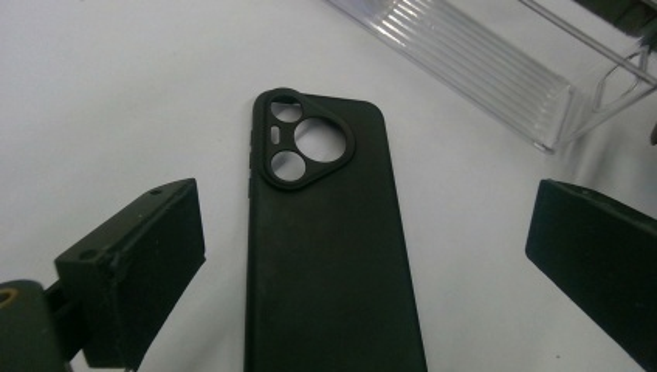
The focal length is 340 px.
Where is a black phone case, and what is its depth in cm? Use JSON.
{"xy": [332, 312], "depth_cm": 14.6}
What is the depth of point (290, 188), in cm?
16.5
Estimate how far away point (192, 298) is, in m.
0.143
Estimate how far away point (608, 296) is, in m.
0.071
